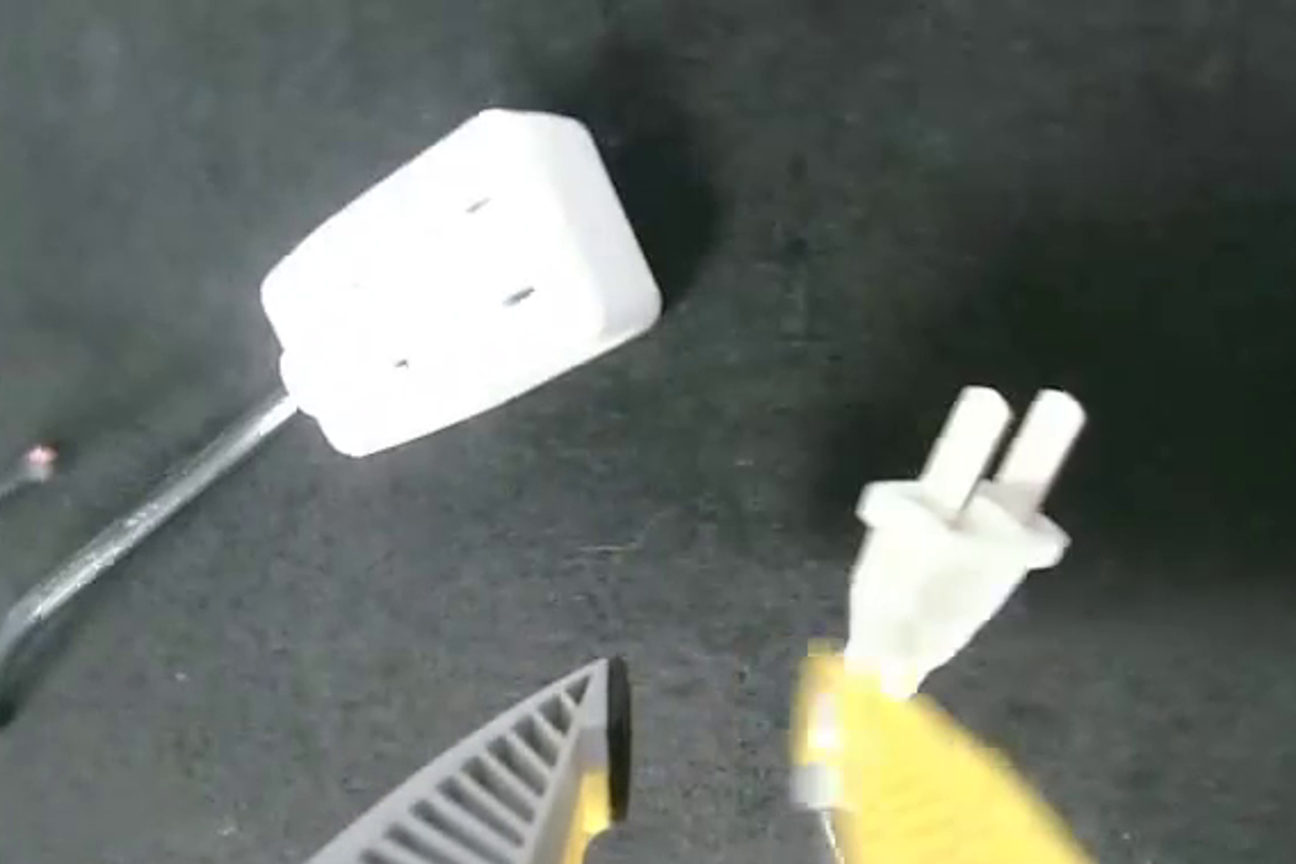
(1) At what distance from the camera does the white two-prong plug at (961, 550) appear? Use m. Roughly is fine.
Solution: 0.13 m
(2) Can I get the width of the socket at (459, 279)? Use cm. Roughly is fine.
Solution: 3 cm
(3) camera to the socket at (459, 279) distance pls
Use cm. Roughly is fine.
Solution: 14 cm
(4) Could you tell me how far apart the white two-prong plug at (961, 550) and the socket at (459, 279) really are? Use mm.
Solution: 75 mm
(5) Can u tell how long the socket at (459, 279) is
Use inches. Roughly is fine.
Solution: 2 in
